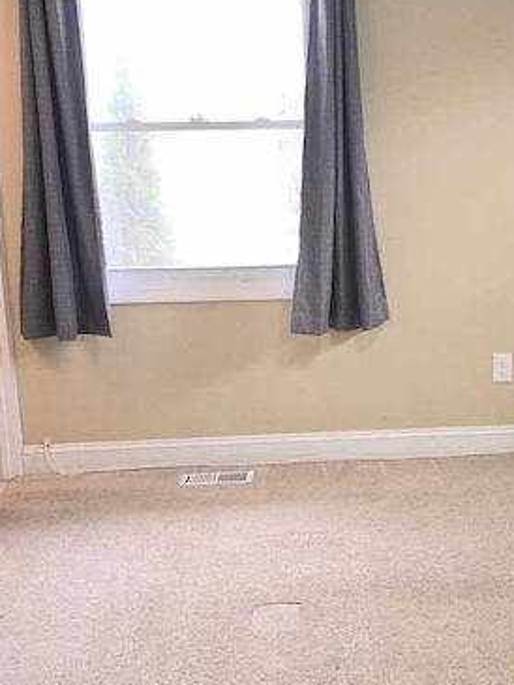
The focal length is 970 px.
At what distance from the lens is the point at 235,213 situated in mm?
4091

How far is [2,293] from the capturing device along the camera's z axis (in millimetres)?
4105

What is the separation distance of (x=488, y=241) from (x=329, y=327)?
77cm

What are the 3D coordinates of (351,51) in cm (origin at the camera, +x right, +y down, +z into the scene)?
(37, -114, 375)

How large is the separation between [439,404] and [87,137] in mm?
1824

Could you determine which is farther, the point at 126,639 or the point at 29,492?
the point at 29,492

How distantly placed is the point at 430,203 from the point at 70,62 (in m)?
1.52

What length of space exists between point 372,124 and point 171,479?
168 centimetres

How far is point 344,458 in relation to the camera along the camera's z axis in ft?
13.8

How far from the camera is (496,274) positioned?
159 inches

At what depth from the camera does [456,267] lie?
4.04 m

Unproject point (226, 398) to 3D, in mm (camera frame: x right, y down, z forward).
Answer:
(-122, 239, 4199)

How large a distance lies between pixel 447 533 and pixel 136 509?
121cm

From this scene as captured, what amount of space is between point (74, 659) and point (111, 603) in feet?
1.08

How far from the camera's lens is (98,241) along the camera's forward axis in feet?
13.0

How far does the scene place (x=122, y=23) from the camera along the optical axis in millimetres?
3972

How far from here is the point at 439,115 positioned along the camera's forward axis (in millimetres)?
3924

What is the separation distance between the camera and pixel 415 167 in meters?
3.96

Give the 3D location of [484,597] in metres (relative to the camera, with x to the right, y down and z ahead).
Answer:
(0.70, 0.78, 2.92)

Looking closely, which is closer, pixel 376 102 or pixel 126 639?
pixel 126 639

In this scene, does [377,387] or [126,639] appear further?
[377,387]
